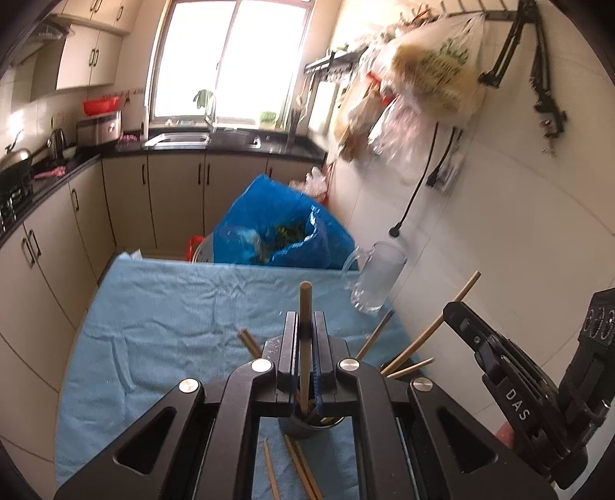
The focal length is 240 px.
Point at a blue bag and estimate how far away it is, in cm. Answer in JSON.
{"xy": [277, 230], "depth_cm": 83.7}
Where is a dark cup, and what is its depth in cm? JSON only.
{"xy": [303, 427], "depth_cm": 23.2}
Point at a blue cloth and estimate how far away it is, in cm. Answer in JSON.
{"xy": [153, 315], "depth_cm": 38.3}
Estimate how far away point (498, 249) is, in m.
0.379
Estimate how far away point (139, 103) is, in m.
1.183
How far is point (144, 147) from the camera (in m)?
1.063
